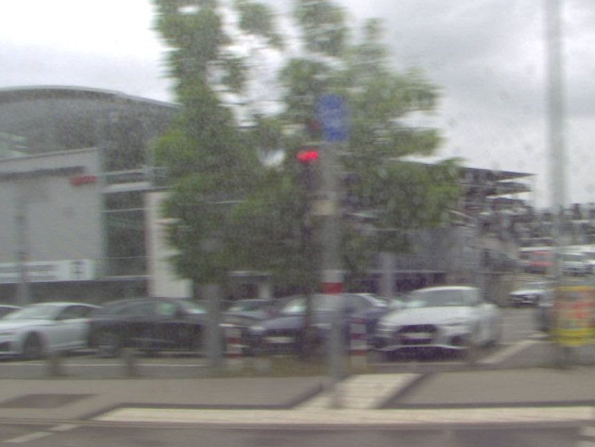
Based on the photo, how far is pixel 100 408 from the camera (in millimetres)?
9349

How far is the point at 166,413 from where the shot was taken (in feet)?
28.7

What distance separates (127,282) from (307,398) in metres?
28.4

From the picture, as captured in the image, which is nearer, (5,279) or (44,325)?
(44,325)

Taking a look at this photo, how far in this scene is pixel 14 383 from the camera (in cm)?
1194

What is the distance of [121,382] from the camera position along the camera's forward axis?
11.3 metres

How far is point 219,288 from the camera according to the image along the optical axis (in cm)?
1383

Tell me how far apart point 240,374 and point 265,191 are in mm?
2888

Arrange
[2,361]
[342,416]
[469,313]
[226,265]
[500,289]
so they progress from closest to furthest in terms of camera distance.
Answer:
[342,416], [226,265], [469,313], [2,361], [500,289]

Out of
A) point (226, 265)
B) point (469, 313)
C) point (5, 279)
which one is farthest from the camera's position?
point (5, 279)

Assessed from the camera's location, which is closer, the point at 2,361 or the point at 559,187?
the point at 559,187

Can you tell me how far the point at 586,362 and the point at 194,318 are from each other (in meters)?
9.15

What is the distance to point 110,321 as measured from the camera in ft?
56.9

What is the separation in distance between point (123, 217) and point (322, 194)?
3642 cm

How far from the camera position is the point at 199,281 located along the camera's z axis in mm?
11836

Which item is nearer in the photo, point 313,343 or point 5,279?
point 313,343

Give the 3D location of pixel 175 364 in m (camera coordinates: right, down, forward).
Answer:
(-2.47, 2.79, 14.26)

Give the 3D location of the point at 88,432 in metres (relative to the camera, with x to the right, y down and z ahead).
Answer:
(-2.31, 2.25, 7.84)

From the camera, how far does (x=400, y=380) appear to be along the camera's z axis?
32.0 ft

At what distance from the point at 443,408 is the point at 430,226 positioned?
354cm

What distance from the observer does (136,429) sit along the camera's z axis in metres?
7.90

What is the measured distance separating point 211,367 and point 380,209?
4665mm

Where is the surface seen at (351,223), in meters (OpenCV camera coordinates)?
(0.93, -0.01, 11.74)
